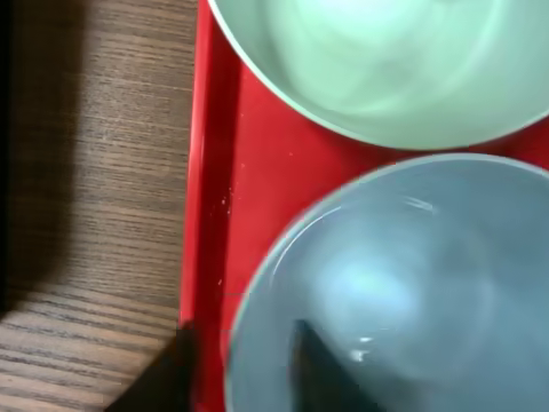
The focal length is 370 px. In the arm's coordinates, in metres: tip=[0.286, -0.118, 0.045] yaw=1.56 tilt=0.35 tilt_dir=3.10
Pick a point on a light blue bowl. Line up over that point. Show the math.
Light blue bowl: pixel (444, 268)
Going straight down, the gripper lands at: (245, 310)
Gap right in the image ≈ 0.068 m
Gap up in the image ≈ 0.011 m
Image right, in the arm's axes = (cos(yaw), sin(yaw)) = (cos(1.56), sin(1.56)) = (0.011, 1.000)
Image up, in the arm's axes = (-sin(yaw), cos(yaw)) = (-1.000, 0.011)
Move = gap right × image right + gap up × image up = 0.068 × (0.011, 1.000) + 0.011 × (-1.000, 0.011) = (-0.010, 0.068) m
Goal = tip + move = (0.286, -0.118) + (-0.010, 0.068) = (0.276, -0.050) m
Distance to move = √((-0.010)² + 0.068²) = 0.069 m
Lined up to begin with (within 0.02 m)? 0.069 ≥ 0.02, so no
